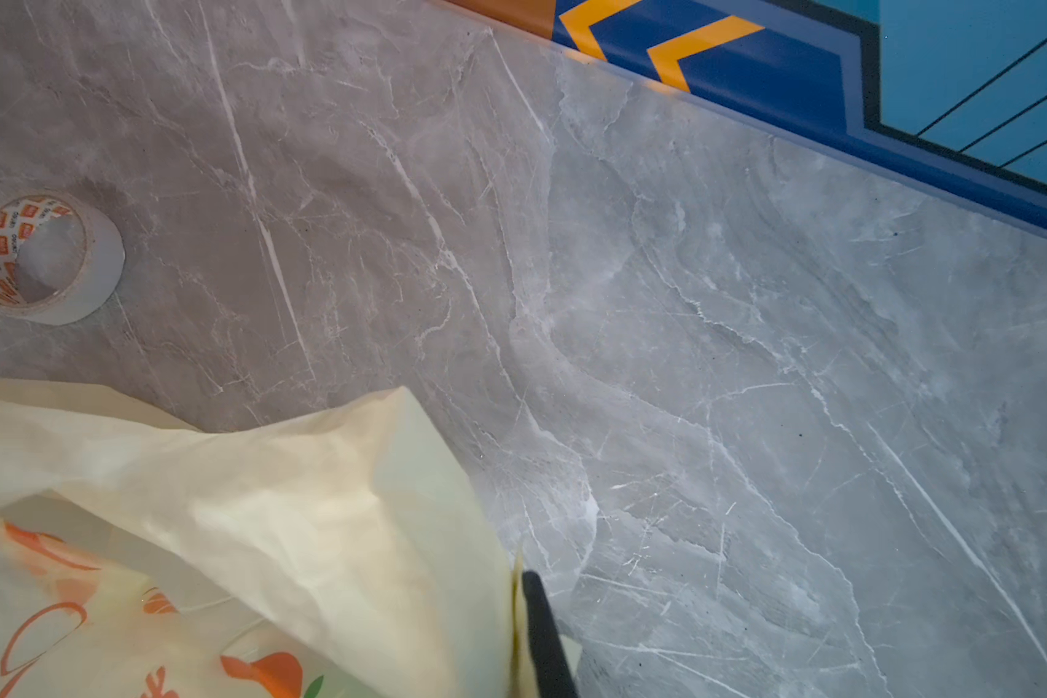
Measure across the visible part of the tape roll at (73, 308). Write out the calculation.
True size ≈ 9.3 cm
Opposite edges: (30, 320), (59, 192)
Size in the image = √((59 - 30)² + (320 - 192)²) = 131 px
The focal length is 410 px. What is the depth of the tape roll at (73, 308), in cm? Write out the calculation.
Depth = focal length · true size / size in the image = 410 · 9.3 / 131 = 29.1 cm
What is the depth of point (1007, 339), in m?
0.339
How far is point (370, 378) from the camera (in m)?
0.320
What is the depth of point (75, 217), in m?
0.334
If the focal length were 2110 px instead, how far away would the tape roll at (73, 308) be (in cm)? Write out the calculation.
Depth = focal length · true size / size in the image = 2110 · 9.3 / 131 = 149.8 cm
